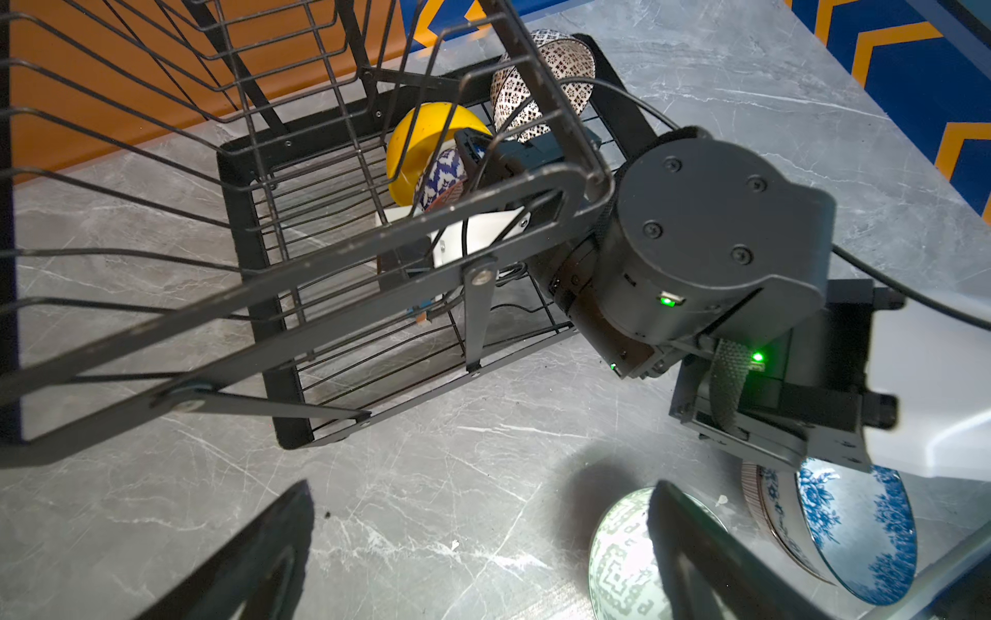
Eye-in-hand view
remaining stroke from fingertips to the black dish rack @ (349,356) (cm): 23
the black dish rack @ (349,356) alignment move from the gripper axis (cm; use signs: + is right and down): (-13, 11)
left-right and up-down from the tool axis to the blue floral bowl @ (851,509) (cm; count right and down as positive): (31, 18)
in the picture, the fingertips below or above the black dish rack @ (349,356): below
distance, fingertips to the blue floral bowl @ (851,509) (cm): 38
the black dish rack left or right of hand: left
